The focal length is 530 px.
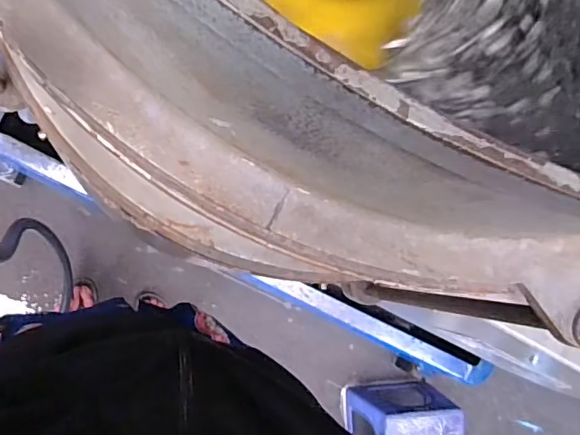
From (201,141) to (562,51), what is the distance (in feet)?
1.170

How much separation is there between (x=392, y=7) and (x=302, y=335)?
102.6 centimetres

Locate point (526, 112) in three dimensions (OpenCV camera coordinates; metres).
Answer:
(0.182, -0.081, 0.450)

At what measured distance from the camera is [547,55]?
0.491 metres

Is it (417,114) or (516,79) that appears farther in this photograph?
(516,79)

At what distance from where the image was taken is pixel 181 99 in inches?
10.41

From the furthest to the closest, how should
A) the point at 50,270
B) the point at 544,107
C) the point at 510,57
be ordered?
the point at 50,270 → the point at 510,57 → the point at 544,107

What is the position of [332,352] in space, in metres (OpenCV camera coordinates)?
(0.116, 0.390, 1.527)

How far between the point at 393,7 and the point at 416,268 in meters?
0.427

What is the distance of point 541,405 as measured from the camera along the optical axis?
5.663ft

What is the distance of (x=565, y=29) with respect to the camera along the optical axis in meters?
0.500

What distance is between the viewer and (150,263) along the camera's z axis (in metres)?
1.351

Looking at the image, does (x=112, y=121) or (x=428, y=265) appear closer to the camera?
(x=112, y=121)

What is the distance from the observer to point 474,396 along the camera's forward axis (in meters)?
1.681

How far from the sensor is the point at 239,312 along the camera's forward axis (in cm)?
142.5

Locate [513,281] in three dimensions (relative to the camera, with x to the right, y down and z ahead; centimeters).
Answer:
(13.3, 4.0, 34.1)

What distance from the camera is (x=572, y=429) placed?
168.7cm

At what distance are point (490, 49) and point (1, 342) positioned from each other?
556 millimetres

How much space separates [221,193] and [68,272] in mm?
997

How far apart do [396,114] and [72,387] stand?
24.7cm

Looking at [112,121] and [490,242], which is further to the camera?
[490,242]

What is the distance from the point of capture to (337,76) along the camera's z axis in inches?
6.08

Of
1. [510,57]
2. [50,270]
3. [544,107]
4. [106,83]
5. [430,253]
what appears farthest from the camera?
[50,270]
